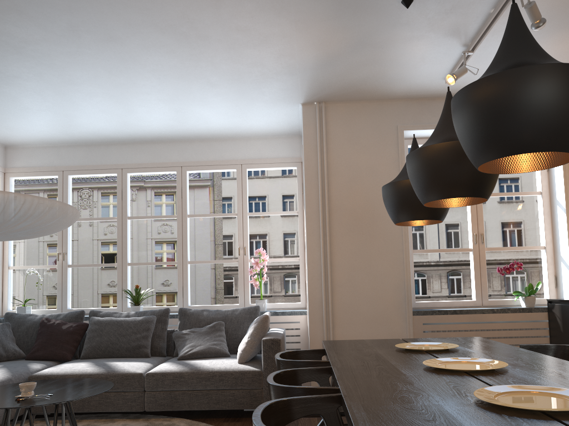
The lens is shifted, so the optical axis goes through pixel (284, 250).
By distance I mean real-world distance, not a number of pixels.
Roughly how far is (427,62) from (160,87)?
220cm

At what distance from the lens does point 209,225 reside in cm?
6057

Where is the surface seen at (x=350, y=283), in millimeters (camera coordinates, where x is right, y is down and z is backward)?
(604, 311, -4508)

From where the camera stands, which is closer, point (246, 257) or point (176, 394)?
point (176, 394)

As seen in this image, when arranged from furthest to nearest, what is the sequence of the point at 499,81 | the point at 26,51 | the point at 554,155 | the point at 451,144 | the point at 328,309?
1. the point at 328,309
2. the point at 26,51
3. the point at 451,144
4. the point at 554,155
5. the point at 499,81

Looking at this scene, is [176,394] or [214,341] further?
[214,341]

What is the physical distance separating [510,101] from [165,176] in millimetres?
62905

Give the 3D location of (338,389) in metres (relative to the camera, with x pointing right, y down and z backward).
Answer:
(0.20, 0.52, -1.84)

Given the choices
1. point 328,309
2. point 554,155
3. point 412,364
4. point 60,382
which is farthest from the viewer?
point 328,309

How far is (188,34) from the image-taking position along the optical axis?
3.34 meters

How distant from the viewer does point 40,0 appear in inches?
114

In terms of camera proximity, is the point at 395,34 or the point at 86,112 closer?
the point at 395,34

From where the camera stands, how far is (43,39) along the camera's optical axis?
3.35 metres

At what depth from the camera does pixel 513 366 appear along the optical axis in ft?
7.08

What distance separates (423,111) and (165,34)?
2472 mm

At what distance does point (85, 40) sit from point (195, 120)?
170 cm

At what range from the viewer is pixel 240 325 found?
15.6ft

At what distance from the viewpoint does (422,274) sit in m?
50.5

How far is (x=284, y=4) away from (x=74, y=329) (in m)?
3.50

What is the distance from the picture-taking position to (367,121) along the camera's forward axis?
182 inches

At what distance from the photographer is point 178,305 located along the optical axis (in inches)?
216

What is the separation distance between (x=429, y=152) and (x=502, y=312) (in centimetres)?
288

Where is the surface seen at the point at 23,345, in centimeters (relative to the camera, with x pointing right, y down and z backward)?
(-254, 93, -477)
